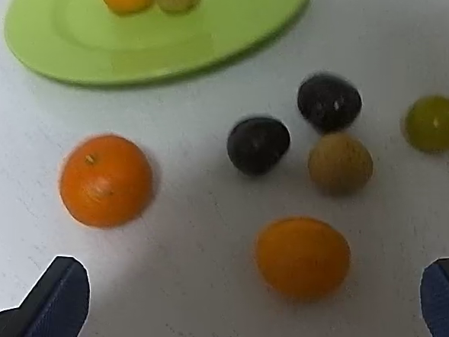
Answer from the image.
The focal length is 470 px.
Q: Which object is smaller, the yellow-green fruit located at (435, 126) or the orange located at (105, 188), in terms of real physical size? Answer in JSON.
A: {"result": "yellow-green fruit"}
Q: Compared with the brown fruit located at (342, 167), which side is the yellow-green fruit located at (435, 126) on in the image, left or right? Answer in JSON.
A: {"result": "right"}
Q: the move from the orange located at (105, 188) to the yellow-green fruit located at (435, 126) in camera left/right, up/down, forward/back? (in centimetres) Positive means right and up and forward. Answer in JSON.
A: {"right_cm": 14.2, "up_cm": 2.6, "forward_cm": 2.3}
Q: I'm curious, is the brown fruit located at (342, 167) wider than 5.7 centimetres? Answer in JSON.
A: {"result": false}
